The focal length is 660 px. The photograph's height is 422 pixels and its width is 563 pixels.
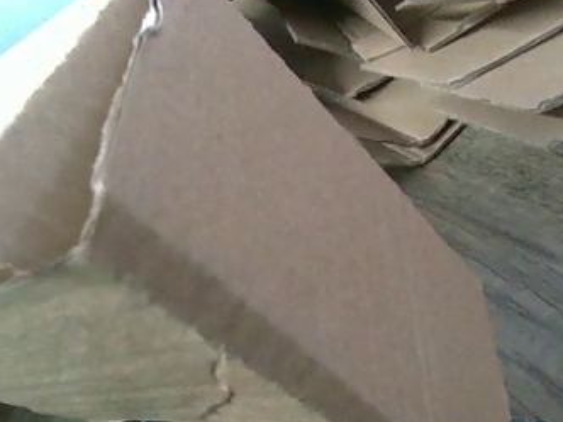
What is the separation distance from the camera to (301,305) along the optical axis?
8.1cm

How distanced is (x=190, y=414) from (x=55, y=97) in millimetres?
45

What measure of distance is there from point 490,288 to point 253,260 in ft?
0.369

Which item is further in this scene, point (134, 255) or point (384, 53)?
point (384, 53)

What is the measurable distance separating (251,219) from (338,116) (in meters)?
0.165

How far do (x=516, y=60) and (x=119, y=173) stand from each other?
161 mm

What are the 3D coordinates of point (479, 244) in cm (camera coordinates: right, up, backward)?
(5.6, -1.0, -18.4)

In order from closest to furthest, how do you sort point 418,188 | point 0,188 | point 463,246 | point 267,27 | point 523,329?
point 0,188 < point 523,329 < point 463,246 < point 418,188 < point 267,27

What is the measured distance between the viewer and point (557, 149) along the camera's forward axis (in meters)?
0.188

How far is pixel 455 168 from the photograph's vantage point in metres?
0.210

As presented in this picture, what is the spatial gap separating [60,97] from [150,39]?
0.051ft

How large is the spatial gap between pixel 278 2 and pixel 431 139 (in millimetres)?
99

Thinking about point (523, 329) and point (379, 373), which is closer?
point (379, 373)

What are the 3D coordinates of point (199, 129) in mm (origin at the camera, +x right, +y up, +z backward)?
(-10, 10, -80)

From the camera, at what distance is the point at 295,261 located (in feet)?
0.277

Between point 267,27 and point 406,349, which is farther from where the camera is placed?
point 267,27

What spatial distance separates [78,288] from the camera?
0.065 m

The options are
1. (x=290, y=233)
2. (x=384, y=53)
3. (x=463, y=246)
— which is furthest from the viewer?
(x=384, y=53)

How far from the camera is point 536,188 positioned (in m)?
0.184

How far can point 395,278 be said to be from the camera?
106mm

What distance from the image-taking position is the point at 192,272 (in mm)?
69

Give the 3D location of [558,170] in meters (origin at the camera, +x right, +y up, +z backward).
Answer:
(0.079, 0.012, -0.183)

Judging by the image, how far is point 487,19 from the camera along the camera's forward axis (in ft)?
0.736
